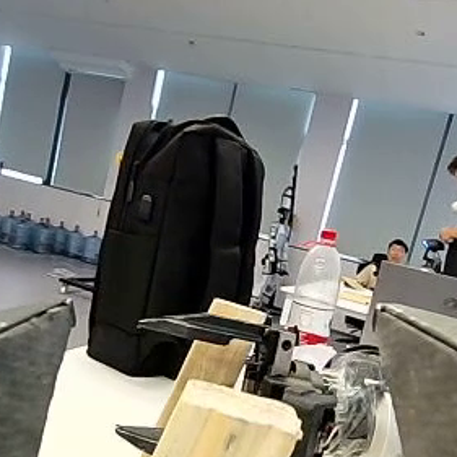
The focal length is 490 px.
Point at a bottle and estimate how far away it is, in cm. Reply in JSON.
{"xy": [317, 290], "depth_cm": 91.1}
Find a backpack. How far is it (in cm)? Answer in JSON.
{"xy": [179, 243], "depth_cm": 76.1}
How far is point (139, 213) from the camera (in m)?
0.758
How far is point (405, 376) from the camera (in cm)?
8.7
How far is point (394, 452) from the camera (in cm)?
28.7
